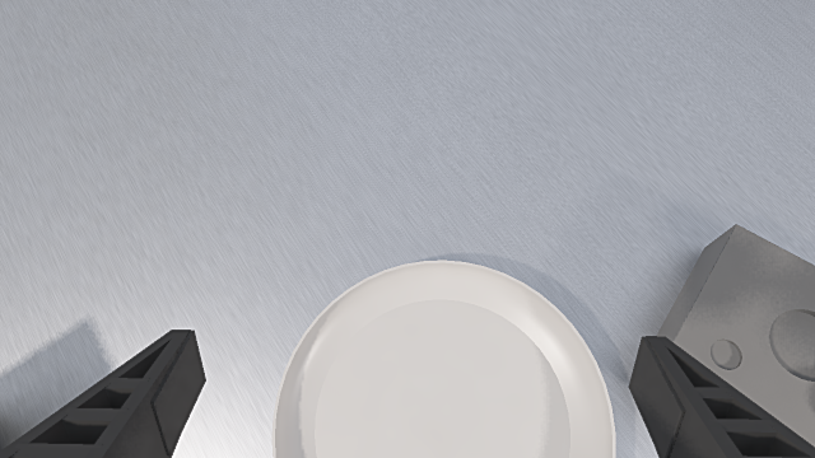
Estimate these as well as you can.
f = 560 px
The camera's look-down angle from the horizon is 69 deg.
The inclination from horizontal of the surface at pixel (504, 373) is 0 deg.
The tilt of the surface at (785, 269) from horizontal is 0 deg.
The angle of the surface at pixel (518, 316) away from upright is 63 deg.
